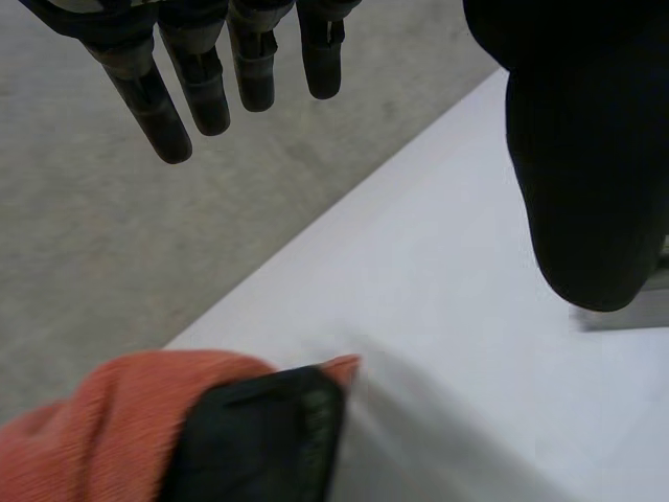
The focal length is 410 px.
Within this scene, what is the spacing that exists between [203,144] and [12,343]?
359 millimetres

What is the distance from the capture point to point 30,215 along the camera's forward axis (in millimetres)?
511

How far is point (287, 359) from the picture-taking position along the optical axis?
397 millimetres

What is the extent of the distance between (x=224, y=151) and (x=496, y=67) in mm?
573

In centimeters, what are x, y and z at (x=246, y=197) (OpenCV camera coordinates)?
(-13.7, -8.8, 62.9)

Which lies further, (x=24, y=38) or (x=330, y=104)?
(x=330, y=104)

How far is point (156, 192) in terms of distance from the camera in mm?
572

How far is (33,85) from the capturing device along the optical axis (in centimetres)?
49.7

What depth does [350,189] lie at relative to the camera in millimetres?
705

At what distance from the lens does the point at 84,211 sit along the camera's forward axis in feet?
1.758

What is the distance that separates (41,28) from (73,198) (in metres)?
0.205

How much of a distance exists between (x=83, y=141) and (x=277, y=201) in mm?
273

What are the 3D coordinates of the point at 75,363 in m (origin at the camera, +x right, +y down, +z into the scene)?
(-0.353, 0.148, 0.553)

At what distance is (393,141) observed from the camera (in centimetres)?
73.1

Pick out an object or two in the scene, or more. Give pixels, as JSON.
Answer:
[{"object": "black cloth", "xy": [262, 440]}, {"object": "orange cloth", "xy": [95, 429]}]

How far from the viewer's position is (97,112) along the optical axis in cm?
53.0
